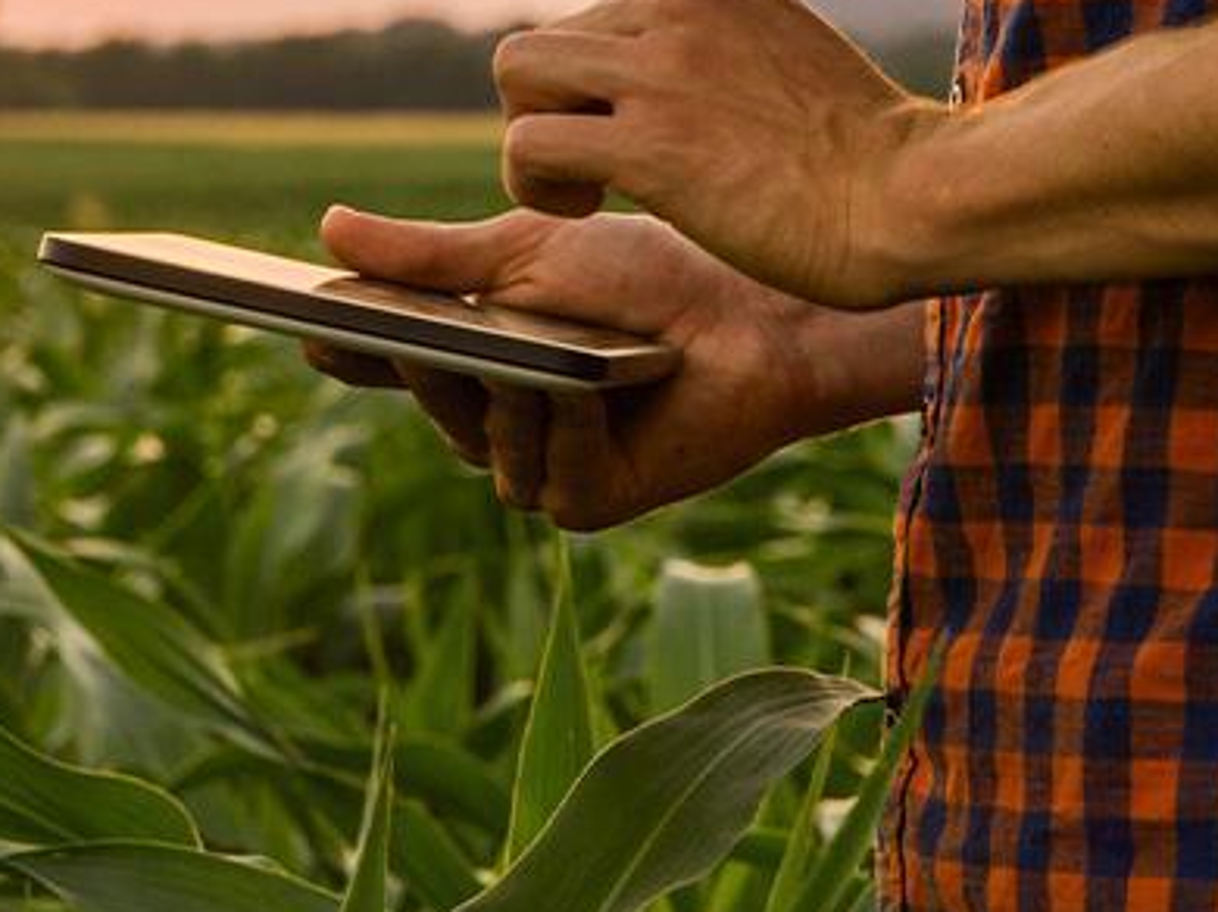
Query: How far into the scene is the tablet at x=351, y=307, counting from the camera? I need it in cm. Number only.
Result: 162.1
